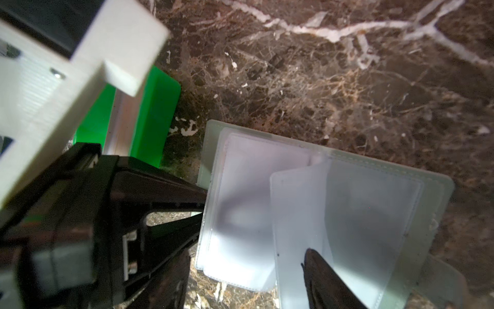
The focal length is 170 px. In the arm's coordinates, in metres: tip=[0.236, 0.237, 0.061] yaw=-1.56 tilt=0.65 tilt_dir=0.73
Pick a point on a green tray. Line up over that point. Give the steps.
Green tray: pixel (157, 112)
Spot straight below the gripper: (257, 243)
Gap right in the image ≈ -0.097 m
Gap up in the image ≈ 0.092 m
Image right, in the arm's axes = (cos(yaw), sin(yaw)) = (cos(-1.56), sin(-1.56)) = (0.011, -1.000)
Image up, in the arm's axes = (-sin(yaw), cos(yaw)) = (1.000, 0.011)
Move = gap right × image right + gap up × image up = -0.097 × (0.011, -1.000) + 0.092 × (1.000, 0.011) = (0.091, 0.098) m
New position = tip + move = (0.236, 0.237) + (0.091, 0.098) = (0.327, 0.335) m
Length of the move = √(0.091² + 0.098²) = 0.134 m
Already lined up (within 0.02 m)? 0.134 ≥ 0.02, so no
